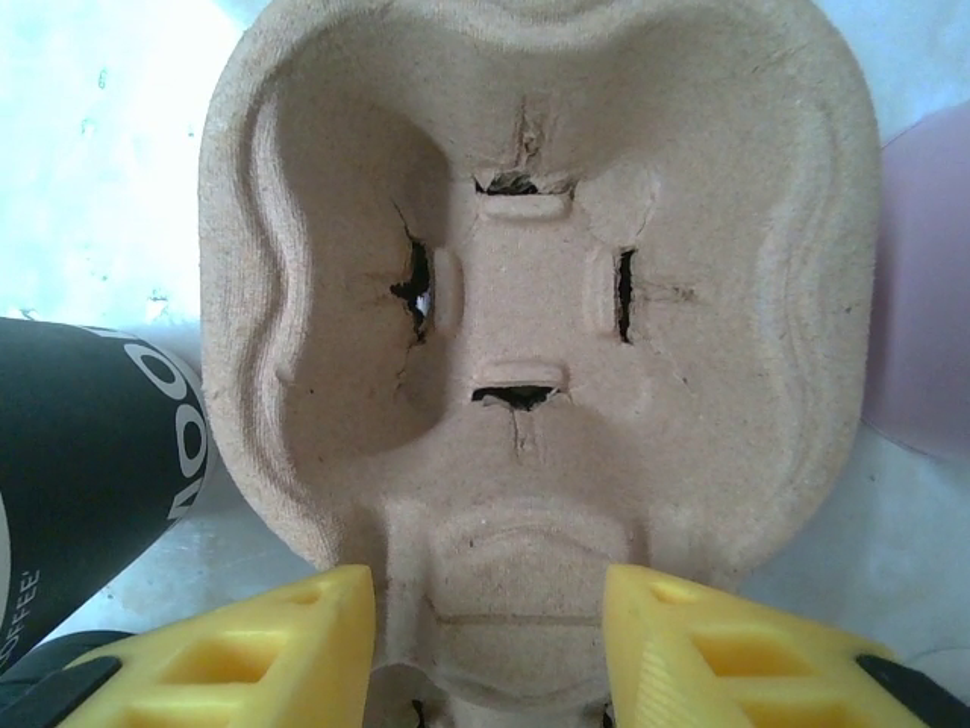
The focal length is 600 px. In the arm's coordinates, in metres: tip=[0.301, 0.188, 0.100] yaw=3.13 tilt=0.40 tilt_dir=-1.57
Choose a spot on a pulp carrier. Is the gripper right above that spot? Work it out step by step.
Pulp carrier: at (531, 304)
Going straight down, the gripper lands at: (489, 587)
Offset right in the picture: about 0.009 m
Offset up in the picture: about 0.048 m
Picture right, in the arm's axes = (cos(yaw), sin(yaw)) = (cos(3.13), sin(3.13)) = (-1.000, 0.012)
Picture up, in the arm's axes = (-sin(yaw), cos(yaw)) = (-0.012, -1.000)
Move = offset right * picture right + offset up * picture up = 0.009 * (-1.000, 0.012) + 0.048 * (-0.012, -1.000) = (-0.010, -0.048) m
Goal = tip + move = (0.301, 0.188) + (-0.010, -0.048) = (0.291, 0.140) m
Length of the move = sqrt((-0.010)^2 + (-0.048)^2) = 0.049 m
Lined up (within 0.02 m)? 0.049 >= 0.02, so no
